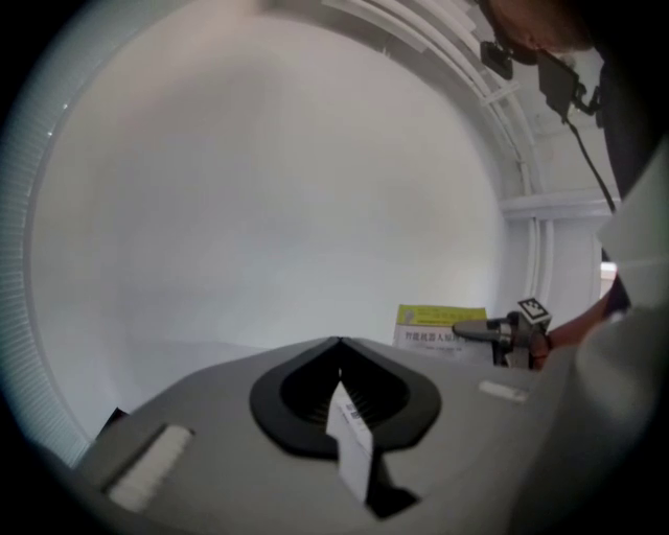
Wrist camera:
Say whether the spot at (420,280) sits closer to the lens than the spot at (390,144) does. No
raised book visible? Yes
